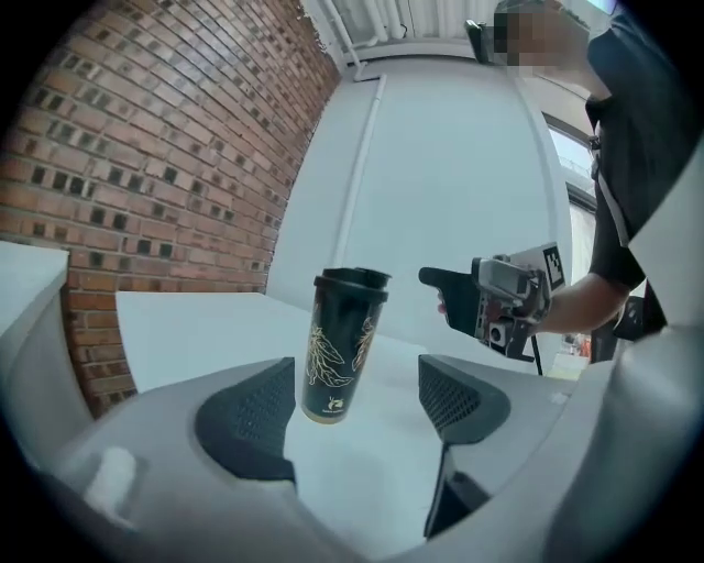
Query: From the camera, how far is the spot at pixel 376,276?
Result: roughly 163 mm
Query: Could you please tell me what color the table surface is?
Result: White.
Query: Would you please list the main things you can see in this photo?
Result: I can see a dark tumbler with a lid, a white table, a brick wall, a pale wall with a pipe, gripper jaws, and a person holding a hand-held device.
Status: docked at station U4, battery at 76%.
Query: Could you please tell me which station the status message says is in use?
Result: The status message says the station is U4.
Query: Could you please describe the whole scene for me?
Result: A dark lidded tumbler with gold leaf-like designs is between the jaws of a gripper, over a white table. A person in a dark top stands on the right with a hand-held gripper device. Behind them are a brick wall on the left and a pale wall with a white pipe running up it.
